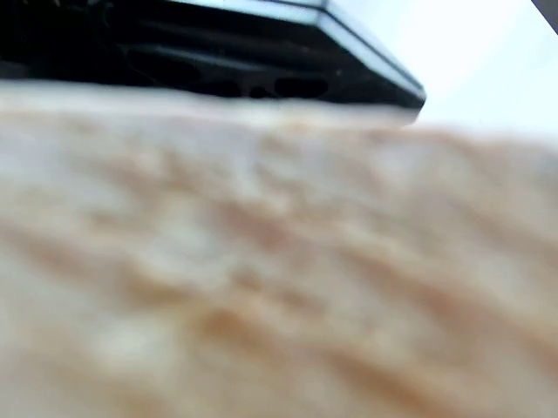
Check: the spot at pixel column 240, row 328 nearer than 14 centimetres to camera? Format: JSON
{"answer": true}

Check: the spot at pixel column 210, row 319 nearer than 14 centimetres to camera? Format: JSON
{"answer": true}

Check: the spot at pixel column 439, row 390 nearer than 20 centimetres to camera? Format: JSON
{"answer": true}

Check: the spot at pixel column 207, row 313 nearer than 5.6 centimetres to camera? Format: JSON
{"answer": false}

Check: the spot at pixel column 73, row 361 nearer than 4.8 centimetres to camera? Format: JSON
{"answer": false}

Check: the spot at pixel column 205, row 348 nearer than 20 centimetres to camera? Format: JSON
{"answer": true}

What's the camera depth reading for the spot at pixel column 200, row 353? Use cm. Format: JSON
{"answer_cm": 8.4}

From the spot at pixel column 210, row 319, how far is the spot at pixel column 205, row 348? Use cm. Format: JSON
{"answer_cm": 0.9}

